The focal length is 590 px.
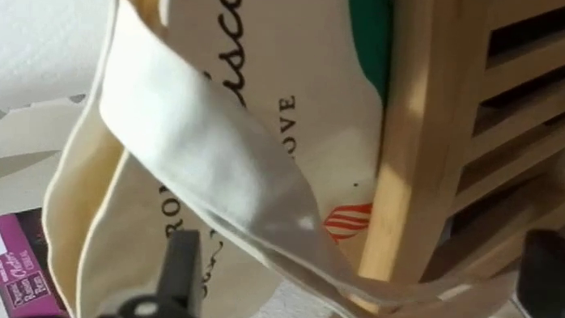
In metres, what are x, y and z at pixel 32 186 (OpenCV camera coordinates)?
(-0.366, 0.040, 0.851)

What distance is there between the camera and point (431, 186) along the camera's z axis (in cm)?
37.5

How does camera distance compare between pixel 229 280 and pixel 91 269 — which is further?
pixel 229 280

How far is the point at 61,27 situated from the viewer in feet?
1.804

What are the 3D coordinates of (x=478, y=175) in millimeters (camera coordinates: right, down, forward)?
(144, 13, 444)

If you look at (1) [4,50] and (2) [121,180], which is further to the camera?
(1) [4,50]

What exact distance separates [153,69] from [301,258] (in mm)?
77

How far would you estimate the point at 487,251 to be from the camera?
0.531 metres

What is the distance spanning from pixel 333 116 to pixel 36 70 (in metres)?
0.360

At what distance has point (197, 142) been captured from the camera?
0.167 m

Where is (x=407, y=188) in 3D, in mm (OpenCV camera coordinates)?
(74, 18, 357)

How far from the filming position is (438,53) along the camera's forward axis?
323 mm

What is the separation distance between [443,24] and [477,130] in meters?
0.113

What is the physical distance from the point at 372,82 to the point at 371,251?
4.99 inches

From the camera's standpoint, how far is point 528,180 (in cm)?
62.9

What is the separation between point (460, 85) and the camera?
1.147 ft

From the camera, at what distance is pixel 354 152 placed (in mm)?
337

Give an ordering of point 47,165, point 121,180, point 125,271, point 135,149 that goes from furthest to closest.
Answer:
point 47,165 > point 125,271 > point 121,180 > point 135,149

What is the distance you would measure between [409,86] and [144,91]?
0.637ft

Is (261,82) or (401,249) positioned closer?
(261,82)

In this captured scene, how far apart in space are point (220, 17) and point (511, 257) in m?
0.411

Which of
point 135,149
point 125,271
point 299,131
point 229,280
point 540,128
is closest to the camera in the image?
point 135,149

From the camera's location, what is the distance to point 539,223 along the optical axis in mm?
586
